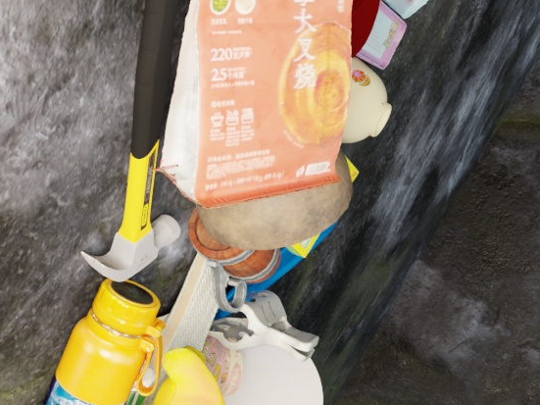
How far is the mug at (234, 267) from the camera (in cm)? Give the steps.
Endpoints: (188, 223), (277, 267)
Physical span ≈ 11.2 cm
Span in the image = √((277 - 188)² + (267 - 223)²) = 99 px
Focal length ≈ 900 px
Depth = focal length × physical span / span in the image = 900 × 11.2 / 99 = 101.8 cm
